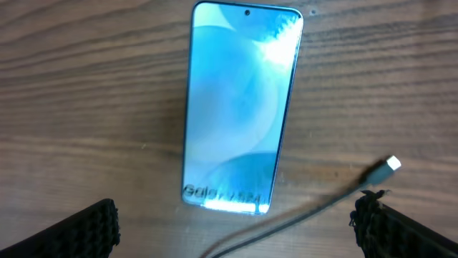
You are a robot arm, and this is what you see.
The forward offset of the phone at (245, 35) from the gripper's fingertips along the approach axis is 0.097 metres.
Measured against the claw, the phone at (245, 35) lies right.
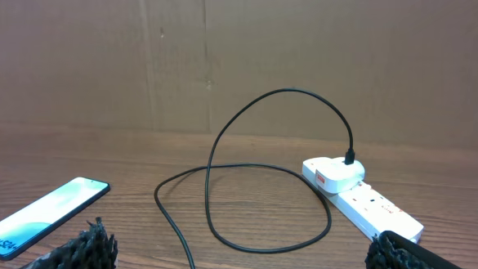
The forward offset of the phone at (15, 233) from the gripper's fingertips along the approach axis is 0.185 metres.
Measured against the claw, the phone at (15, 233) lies left.
